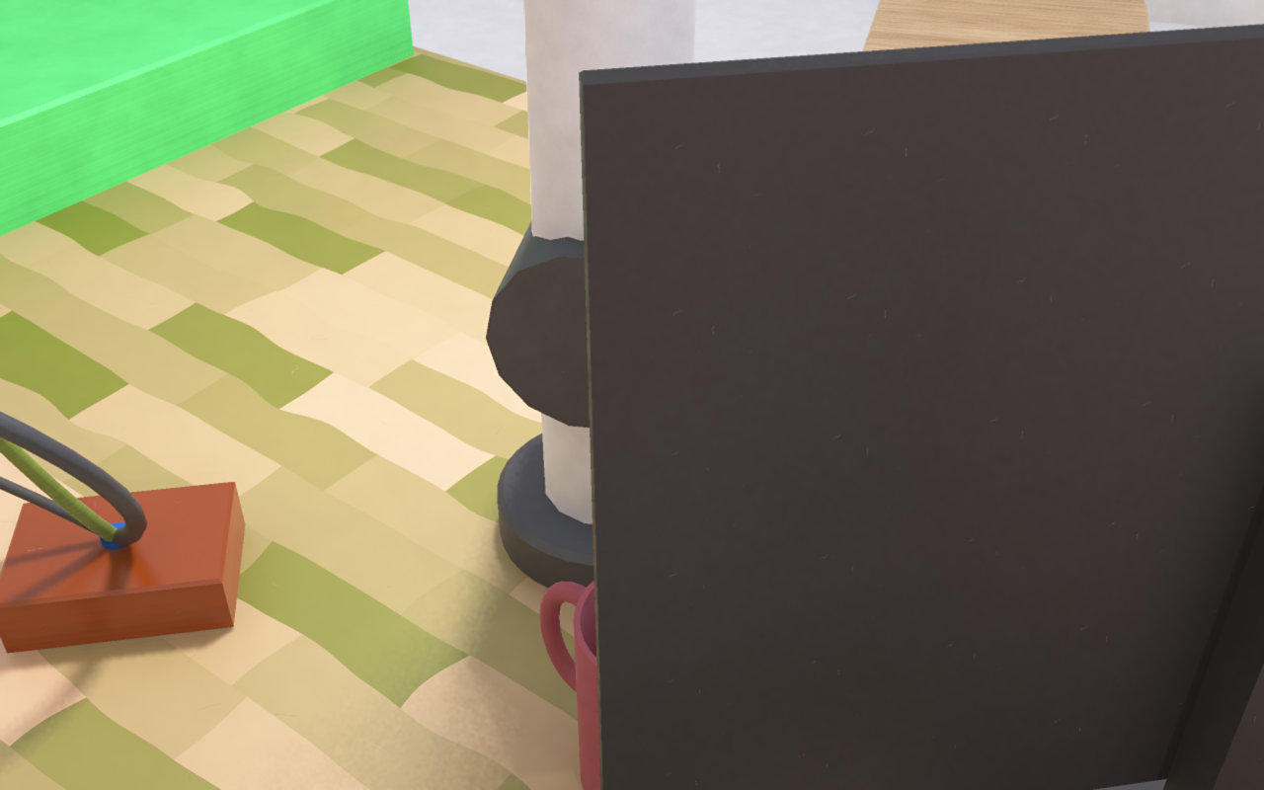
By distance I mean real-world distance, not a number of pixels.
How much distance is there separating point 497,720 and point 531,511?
12.9 cm

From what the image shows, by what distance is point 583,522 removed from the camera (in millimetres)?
753

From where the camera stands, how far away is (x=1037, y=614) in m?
0.480

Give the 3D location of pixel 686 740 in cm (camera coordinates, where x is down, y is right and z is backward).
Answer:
(12.8, 2.0, -49.0)

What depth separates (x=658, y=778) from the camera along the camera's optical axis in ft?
1.643

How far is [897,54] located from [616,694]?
0.243 meters

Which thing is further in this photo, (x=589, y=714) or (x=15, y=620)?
(x=15, y=620)

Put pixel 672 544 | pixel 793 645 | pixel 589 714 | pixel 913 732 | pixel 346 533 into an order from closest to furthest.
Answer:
pixel 672 544 → pixel 793 645 → pixel 913 732 → pixel 589 714 → pixel 346 533

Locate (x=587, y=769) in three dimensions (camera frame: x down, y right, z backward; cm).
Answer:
(17.8, -2.1, -62.7)

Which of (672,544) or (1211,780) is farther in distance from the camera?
(1211,780)

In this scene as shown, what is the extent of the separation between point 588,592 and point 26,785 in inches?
11.81

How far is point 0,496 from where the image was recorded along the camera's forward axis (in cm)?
82.8

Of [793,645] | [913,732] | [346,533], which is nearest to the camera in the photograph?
[793,645]

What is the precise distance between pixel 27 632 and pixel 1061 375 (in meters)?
0.565

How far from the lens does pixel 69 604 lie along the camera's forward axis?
0.706m

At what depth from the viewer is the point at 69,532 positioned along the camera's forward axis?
745mm

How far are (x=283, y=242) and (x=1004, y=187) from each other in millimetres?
816

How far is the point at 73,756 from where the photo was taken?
2.183 ft

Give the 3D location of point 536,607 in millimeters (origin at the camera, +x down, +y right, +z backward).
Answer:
(120, -54, -748)

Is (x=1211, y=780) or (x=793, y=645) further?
(x=1211, y=780)

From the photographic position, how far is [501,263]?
105.6 cm

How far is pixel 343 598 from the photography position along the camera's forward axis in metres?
0.754

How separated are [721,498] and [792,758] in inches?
5.52
